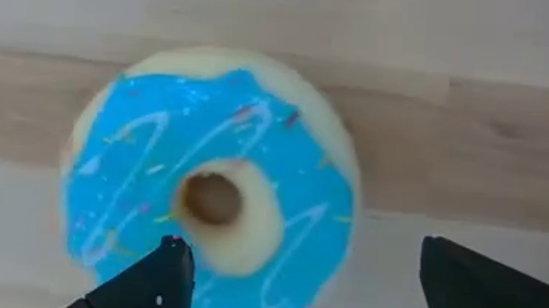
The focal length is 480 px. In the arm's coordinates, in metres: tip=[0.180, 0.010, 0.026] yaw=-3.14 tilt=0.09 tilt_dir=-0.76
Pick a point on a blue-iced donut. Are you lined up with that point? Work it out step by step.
Blue-iced donut: at (215, 211)
Spot straight below the gripper: (308, 231)
Gap right in the image ≈ -0.026 m
Gap up in the image ≈ 0.000 m
Image right, in the arm's axes = (cos(yaw), sin(yaw)) = (cos(-3.14), sin(-3.14)) = (-1.000, -0.002)
Image up, in the arm's axes = (-sin(yaw), cos(yaw)) = (0.002, -1.000)
Move = gap right × image right + gap up × image up = -0.026 × (-1.000, -0.002) + 0.000 × (0.002, -1.000) = (0.026, 0.000) m
Target = tip + move = (0.180, 0.010) + (0.026, 0.000) = (0.206, 0.010) m
Length of the move = √(0.026² + 0.000²) = 0.026 m
Lined up (within 0.02 m)? 0.026 ≥ 0.02, so no
